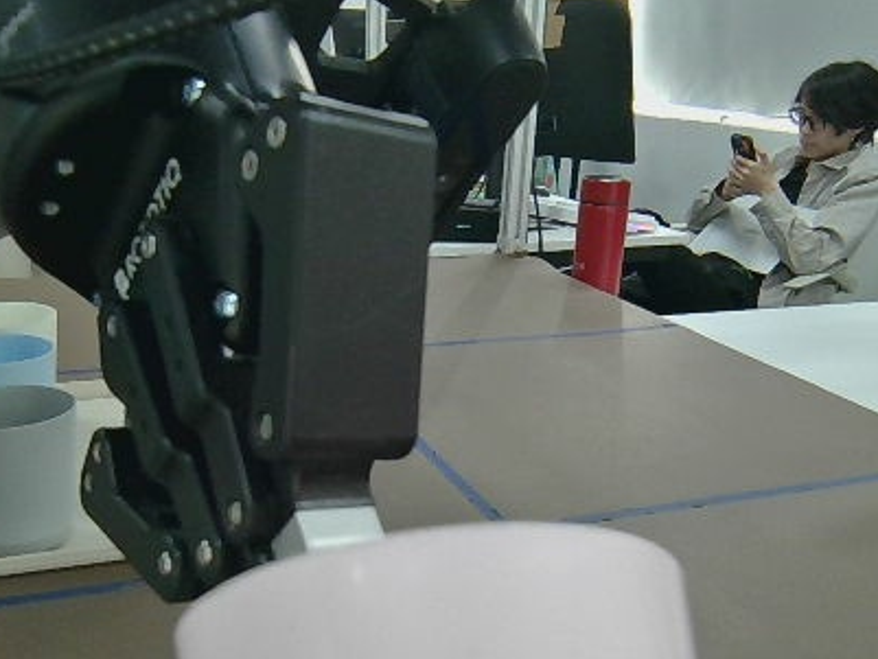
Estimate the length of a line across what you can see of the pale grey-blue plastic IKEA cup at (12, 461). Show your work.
Actual size ≈ 9.8 cm
Endpoints: (2, 389), (25, 551)
Size in the image = sqrt((25 - 2)^2 + (551 - 389)^2) = 164 px
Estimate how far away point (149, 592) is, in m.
0.554
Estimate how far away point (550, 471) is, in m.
0.726
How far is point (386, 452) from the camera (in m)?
0.182
